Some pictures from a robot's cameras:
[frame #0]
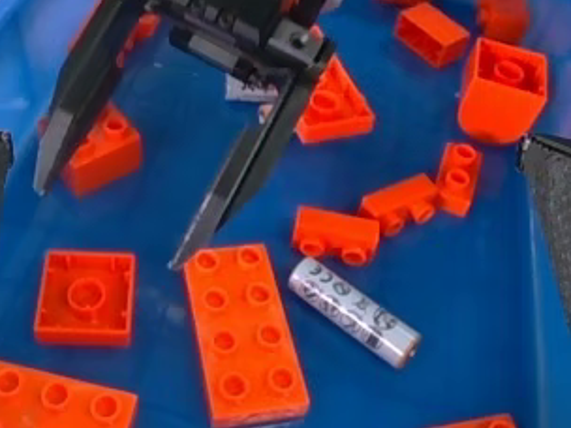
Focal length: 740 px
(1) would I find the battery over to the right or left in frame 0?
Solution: right
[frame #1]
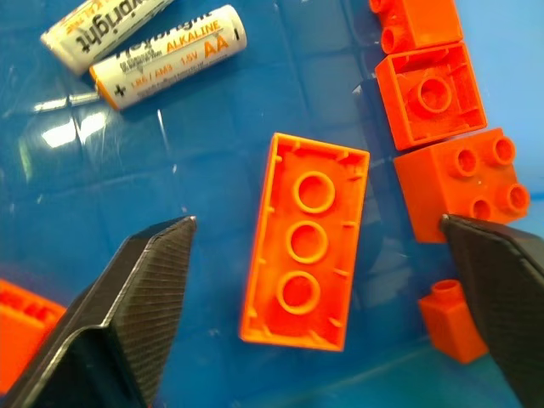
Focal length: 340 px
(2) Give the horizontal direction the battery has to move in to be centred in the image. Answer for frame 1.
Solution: right
